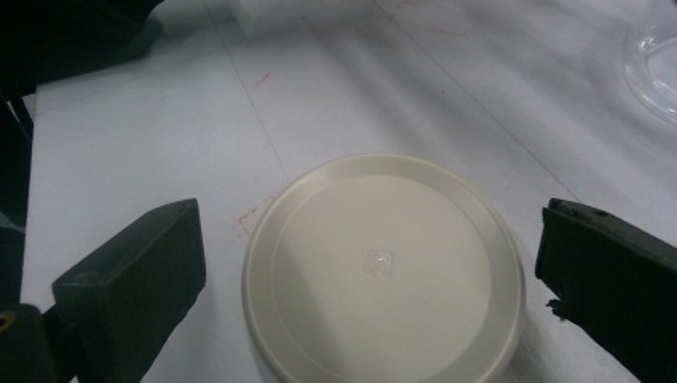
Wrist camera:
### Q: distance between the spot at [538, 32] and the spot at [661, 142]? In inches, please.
My estimate is 3.1 inches.

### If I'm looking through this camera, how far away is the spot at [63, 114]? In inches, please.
The spot at [63, 114] sits about 7.0 inches away.

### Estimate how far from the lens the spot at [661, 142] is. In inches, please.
Close to 5.3 inches.

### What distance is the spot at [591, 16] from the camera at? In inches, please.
Close to 7.1 inches.

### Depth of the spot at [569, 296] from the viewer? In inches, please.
Roughly 3.0 inches.

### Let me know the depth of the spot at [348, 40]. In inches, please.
Roughly 7.5 inches from the viewpoint.

